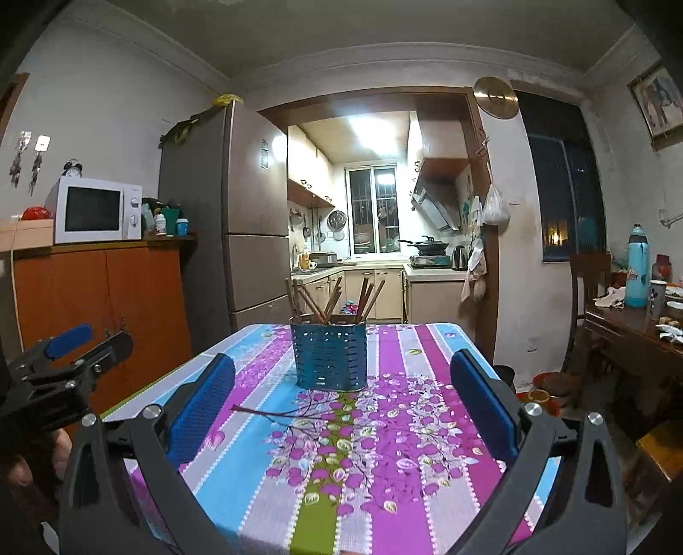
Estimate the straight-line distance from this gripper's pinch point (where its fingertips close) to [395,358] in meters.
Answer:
0.529

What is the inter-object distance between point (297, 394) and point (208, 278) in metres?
0.878

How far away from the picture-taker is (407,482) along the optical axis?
0.242 metres

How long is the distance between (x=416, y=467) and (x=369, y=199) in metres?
3.867

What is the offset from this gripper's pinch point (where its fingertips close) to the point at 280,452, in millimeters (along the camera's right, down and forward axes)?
(-90, 207, 180)

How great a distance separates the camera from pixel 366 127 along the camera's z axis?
248.7 centimetres

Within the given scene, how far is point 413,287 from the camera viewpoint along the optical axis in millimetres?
1839

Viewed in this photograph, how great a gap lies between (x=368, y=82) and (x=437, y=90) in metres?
0.487

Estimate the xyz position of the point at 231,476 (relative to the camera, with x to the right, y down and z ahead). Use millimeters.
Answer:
(-146, 255, 250)

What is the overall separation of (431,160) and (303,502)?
208.5cm

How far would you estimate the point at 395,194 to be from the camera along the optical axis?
3743 mm

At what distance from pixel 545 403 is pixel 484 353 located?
67.3cm

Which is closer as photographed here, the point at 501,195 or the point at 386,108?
the point at 501,195

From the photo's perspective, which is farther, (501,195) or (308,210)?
(308,210)

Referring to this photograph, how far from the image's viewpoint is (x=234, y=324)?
1107mm

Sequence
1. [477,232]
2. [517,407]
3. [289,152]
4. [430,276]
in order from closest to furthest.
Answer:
1. [517,407]
2. [477,232]
3. [430,276]
4. [289,152]

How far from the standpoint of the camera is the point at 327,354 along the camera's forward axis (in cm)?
47.8

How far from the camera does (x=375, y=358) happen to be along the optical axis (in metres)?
0.632

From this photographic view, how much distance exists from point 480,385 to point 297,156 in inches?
103.92

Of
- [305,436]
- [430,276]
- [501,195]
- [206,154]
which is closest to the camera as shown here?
[305,436]

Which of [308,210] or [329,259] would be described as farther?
[308,210]

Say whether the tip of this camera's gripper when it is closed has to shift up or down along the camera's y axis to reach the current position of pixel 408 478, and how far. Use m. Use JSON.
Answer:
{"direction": "down", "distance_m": 0.205}

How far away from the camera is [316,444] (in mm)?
330

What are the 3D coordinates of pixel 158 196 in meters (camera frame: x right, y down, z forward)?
(-1.098, -0.513, 1.216)

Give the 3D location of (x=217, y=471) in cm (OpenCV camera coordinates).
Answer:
(-16.9, 25.5, 25.5)

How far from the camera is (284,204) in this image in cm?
153.4

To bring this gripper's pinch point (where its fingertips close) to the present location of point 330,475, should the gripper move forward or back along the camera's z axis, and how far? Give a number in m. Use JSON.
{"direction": "forward", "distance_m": 0.137}
